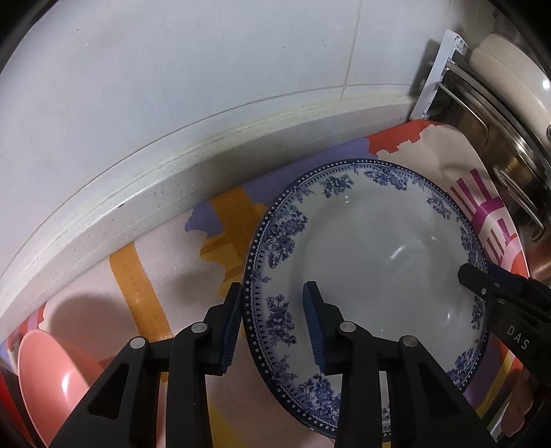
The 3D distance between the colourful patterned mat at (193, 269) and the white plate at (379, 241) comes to 12.5 centimeters.
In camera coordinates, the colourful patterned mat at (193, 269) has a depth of 12.5 centimeters.
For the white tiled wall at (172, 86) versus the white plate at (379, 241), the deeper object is the white plate.
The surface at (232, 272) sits 12.8 centimeters from the camera.
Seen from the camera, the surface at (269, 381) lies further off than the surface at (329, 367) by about 2.6 centimeters.
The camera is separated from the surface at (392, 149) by 18.5 centimeters.
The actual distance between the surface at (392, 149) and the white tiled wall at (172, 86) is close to 20.7 centimeters.
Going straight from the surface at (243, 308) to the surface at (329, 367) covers 5.7 centimeters.
